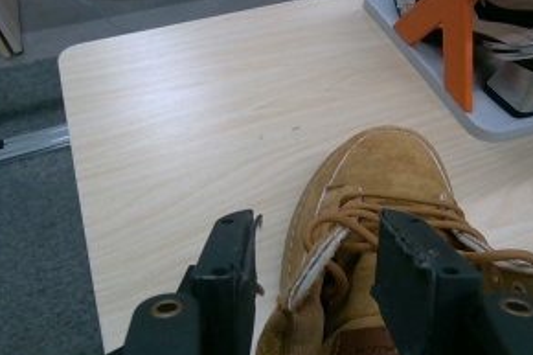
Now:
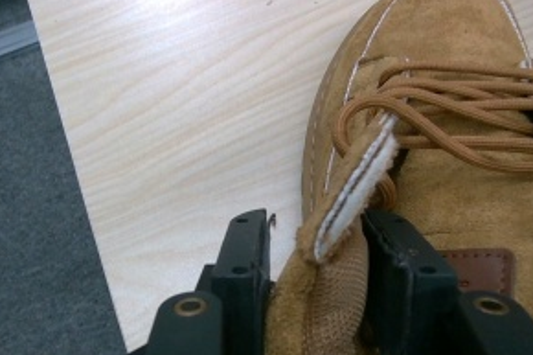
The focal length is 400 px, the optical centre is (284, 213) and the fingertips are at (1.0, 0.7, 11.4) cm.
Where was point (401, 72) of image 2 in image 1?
[355, 198]
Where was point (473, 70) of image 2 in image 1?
[406, 199]
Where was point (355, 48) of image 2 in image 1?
[324, 177]
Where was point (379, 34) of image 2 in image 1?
[342, 169]
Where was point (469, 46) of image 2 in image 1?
[405, 182]
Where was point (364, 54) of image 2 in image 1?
[331, 182]
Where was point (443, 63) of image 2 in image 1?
[386, 193]
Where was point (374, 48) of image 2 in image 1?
[337, 179]
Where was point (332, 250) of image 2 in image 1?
[298, 303]
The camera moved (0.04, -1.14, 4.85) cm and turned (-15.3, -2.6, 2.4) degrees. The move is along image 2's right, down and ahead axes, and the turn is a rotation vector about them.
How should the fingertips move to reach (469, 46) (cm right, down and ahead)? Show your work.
Match in image 1: (405, 182)
Lens distortion: small
With the camera's turn undone = (405, 182) rotated by (15.3, 2.6, -2.4) degrees = (429, 62)
Parallax in x = 429 - 469 = -40 px
Pixels from centre = 429 - 284 = 145 px
Depth = (focal length × move right - pixels from centre × move ahead) / parallax = (400 × 0.04 - 145 × 4.85) / (-40) = (16 - 703.25) / (-40) = -687.25 / (-40) = 17.2 cm
Right of the camera = (x - centre x) × depth / focal length = (469 - 284) × 17.2 / 400 = 8.0 cm
Down from the camera = (y - centre y) × depth / focal length = (46 - 213) × 17.2 / 400 = -7.2 cm
From the fingertips = (right, down, depth) - fingertips = (8.0, -7.2, 17.2) - (1.0, 0.7, 11.4) = (7.0, -7.9, 5.8) cm
Would closing now pinch that exact spot? no
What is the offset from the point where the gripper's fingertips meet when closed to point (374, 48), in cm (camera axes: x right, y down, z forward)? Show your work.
Match in image 1: (337, 179)
Lens distortion: small
With the camera's turn undone = (337, 179) rotated by (15.3, 2.6, -2.4) degrees = (356, 63)
Parallax in x = 356 - 374 = -18 px
Pixels from centre = 356 - 284 = 72 px
Depth = (focal length × move right - pixels from centre × move ahead) / parallax = (400 × 0.04 - 72 × 4.85) / (-18) = (16 - 349.2) / (-18) = -333.2 / (-18) = 18.5 cm
Right of the camera = (x - centre x) × depth / focal length = (374 - 284) × 18.5 / 400 = 4.2 cm
Down from the camera = (y - centre y) × depth / focal length = (48 - 213) × 18.5 / 400 = -7.6 cm
From the fingertips = (right, down, depth) - fingertips = (4.2, -7.6, 18.5) - (1.0, 0.7, 11.4) = (3.2, -8.3, 7.1) cm
Would closing now pinch that exact spot? no
